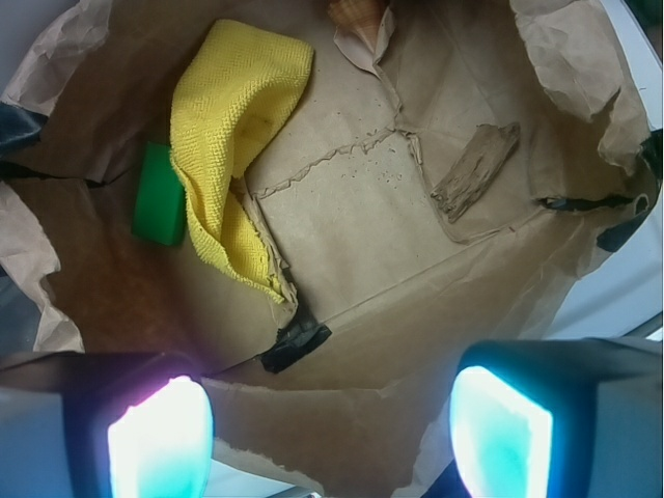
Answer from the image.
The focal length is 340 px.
estimated width of the wood chip seen at x=475, y=171 - 0.9 in
less depth (the green block seen at x=159, y=195 vs the yellow cloth seen at x=232, y=126) - the yellow cloth
real distance the green block seen at x=159, y=195 to the wood chip seen at x=475, y=171 - 7.7 in
the wood chip seen at x=475, y=171 len - 2.6 in
the wood chip seen at x=475, y=171 observed depth - 8.0 in
